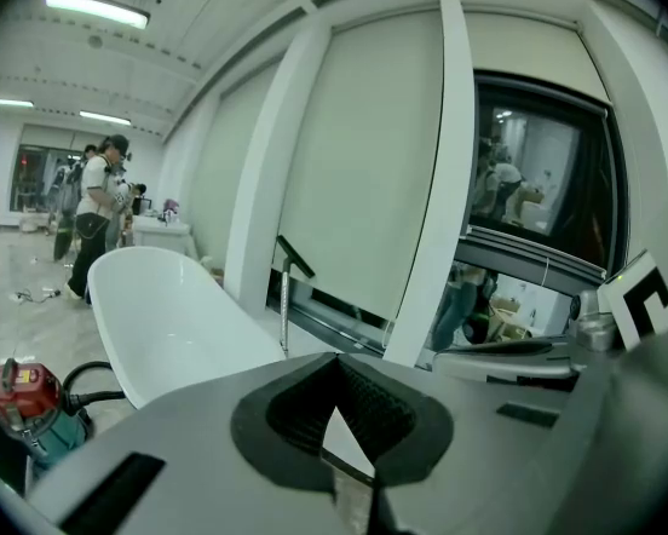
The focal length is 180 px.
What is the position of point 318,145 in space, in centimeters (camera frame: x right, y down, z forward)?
(-8.1, -64.6, 86.0)

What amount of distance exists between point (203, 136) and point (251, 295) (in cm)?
236.0

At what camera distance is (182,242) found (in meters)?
1.390

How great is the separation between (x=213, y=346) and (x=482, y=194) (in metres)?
1.444

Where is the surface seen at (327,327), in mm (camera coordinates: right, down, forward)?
(-39, 352, 1041)

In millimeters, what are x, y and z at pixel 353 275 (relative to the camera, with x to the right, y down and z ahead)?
(86, 34, 778)

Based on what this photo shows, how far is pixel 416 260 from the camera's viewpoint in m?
0.438

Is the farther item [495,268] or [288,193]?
[288,193]

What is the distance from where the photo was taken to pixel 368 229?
739mm

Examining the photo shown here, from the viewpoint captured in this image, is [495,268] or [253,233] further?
[253,233]

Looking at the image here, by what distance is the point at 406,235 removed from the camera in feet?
2.165

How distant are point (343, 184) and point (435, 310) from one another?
25.70 inches

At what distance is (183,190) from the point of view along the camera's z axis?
5.879 ft

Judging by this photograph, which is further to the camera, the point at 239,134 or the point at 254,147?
the point at 239,134

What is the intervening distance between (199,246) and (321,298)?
4.849 ft

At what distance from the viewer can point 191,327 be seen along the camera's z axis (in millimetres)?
931

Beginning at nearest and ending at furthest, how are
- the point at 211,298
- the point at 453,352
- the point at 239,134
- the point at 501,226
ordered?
the point at 453,352 < the point at 501,226 < the point at 211,298 < the point at 239,134

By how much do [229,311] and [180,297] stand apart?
17.90 inches

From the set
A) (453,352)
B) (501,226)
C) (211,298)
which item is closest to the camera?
(453,352)

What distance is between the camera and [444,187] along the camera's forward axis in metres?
0.395

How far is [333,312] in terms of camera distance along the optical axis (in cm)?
110.7

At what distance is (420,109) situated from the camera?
1.931 feet

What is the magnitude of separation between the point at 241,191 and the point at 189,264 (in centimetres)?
64.1
